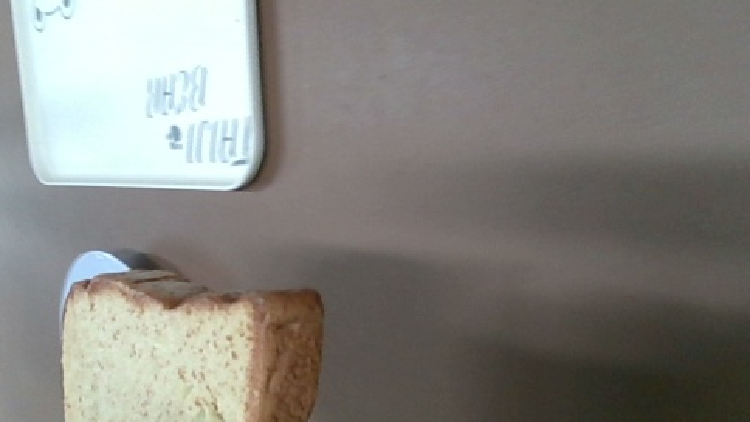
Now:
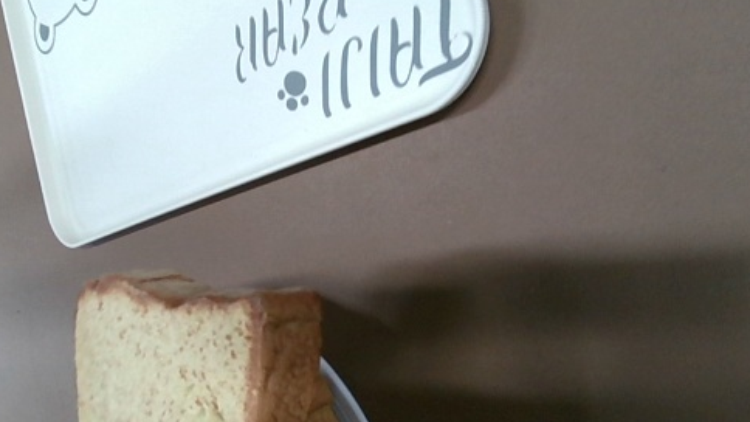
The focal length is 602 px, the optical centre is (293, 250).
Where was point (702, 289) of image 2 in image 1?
[330, 330]
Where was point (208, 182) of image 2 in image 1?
[127, 173]
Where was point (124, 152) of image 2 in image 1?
[82, 130]
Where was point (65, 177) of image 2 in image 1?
[45, 129]
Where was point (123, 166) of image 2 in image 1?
[80, 139]
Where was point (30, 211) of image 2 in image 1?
[22, 141]
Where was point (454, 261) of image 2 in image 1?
[239, 275]
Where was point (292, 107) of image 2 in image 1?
[172, 148]
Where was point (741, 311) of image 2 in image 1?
[341, 347]
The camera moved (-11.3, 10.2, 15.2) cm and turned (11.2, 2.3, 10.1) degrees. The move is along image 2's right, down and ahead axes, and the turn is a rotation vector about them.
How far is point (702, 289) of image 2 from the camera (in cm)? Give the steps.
In image 1: (330, 330)
Lens distortion: small
With the camera's turn undone = (330, 330) rotated by (-11.2, -2.3, -10.1) degrees = (332, 448)
Shift in x = 332 − 702 = -370 px
Pixels from centre = 332 − 293 = 39 px
Depth = (focal length × move right − pixels from centre × move ahead) ÷ shift = (602 × (-11.3) − 39 × 15.2) ÷ (-370) = (-6802.6 − 592.8) ÷ (-370) = -7395.4 ÷ (-370) = 20.0 cm
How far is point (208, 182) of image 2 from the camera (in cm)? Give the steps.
In image 1: (127, 173)
Lens distortion: small
With the camera's turn undone = (127, 173) rotated by (-11.2, -2.3, -10.1) degrees = (100, 323)
Shift in y = 323 − 182 = 141 px
Pixels from centre = 323 − 250 = 73 px
Depth = (focal length × move down − pixels from centre × move ahead) ÷ shift = (602 × 10.2 − 73 × 15.2) ÷ 141 = (6140.4 − 1109.6) ÷ 141 = 5030.8 ÷ 141 = 35.7 cm
